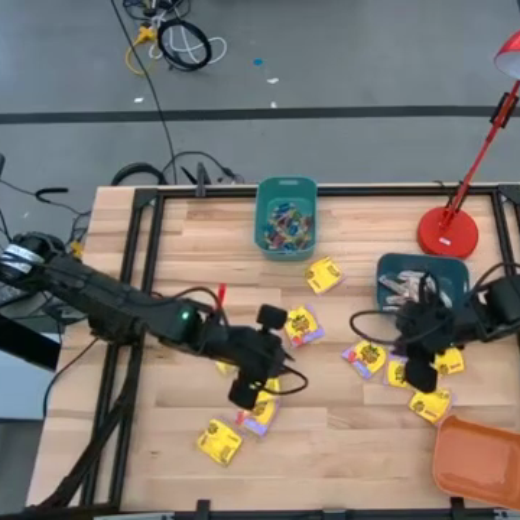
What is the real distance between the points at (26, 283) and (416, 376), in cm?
60.2
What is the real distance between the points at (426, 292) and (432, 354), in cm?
11.3
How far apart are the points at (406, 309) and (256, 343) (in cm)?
25.0
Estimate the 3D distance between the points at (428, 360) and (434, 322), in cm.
12.6
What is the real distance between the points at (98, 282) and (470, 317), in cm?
54.7
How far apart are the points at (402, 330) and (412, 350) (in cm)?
7.2
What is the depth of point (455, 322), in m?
0.649
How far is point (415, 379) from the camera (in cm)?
73.7
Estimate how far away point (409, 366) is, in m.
0.754
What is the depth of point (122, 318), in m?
0.903
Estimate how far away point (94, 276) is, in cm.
67.7
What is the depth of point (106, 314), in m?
0.878
